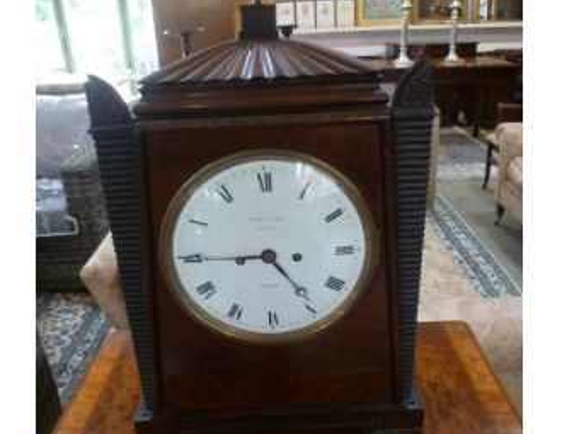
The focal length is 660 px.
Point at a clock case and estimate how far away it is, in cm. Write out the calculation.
Location: (283, 119)
Edges: (252, 7), (286, 429)
Apparent size = sqrt((286 - 252)^2 + (429 - 7)^2) = 423 px
Physical size ≈ 39.5 cm
Depth = focal length * physical size / apparent size = 660 * 39.5 / 423 = 61.6 cm
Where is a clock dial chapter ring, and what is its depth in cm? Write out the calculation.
Location: (283, 237)
Edges: (160, 251), (377, 242)
Apparent size = sqrt((377 - 160)^2 + (251 - 242)^2) = 217 px
Physical size ≈ 20.1 cm
Depth = focal length * physical size / apparent size = 660 * 20.1 / 217 = 61.1 cm
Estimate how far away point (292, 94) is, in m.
0.592
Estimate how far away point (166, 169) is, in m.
0.602
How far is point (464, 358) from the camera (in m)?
0.797
